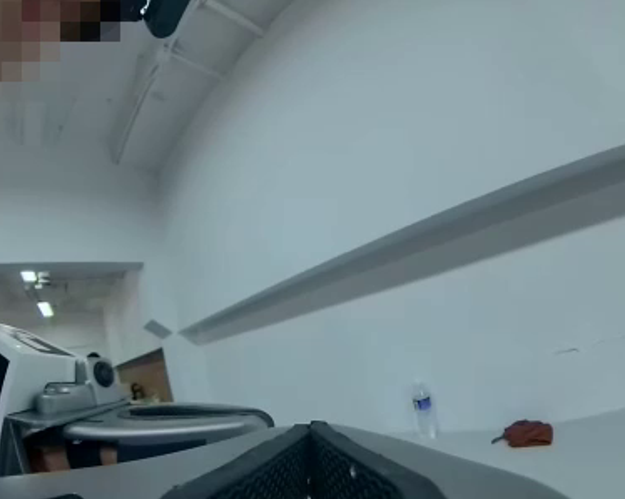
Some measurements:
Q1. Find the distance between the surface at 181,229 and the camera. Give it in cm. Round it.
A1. roughly 163 cm

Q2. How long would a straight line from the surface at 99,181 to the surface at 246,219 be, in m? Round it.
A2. roughly 1.60 m

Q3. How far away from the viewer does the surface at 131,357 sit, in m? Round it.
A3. roughly 2.80 m

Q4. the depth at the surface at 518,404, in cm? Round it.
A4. roughly 53 cm

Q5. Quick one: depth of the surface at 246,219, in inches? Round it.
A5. roughly 45 in

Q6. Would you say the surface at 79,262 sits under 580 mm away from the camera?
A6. no

